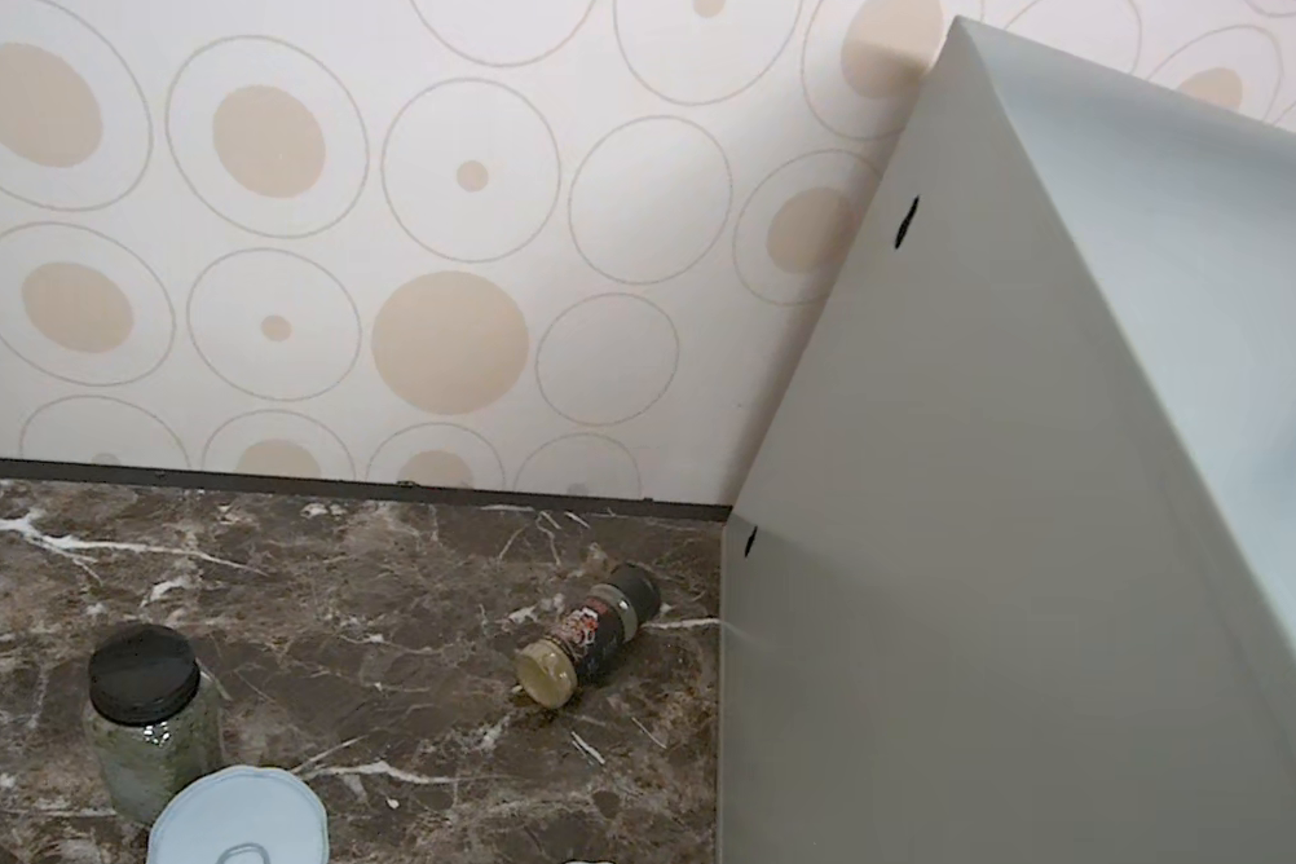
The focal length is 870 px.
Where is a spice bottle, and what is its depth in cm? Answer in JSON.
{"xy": [571, 656], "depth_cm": 52.5}
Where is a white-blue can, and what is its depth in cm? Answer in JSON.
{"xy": [234, 856], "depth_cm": 38.0}
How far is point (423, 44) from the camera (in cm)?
45.9
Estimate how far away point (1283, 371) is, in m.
0.25
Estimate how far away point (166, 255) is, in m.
0.52
